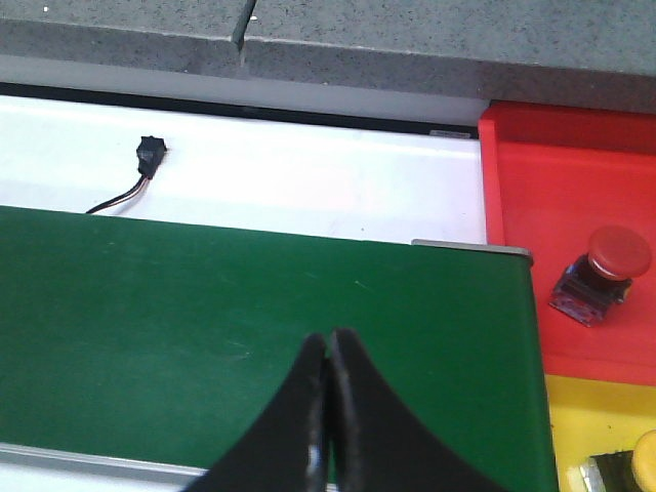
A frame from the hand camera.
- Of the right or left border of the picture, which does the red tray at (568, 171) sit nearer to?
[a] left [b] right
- [b] right
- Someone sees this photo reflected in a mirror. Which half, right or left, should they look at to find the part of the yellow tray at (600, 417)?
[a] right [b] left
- [b] left
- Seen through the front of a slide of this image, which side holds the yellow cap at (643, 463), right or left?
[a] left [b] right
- [b] right
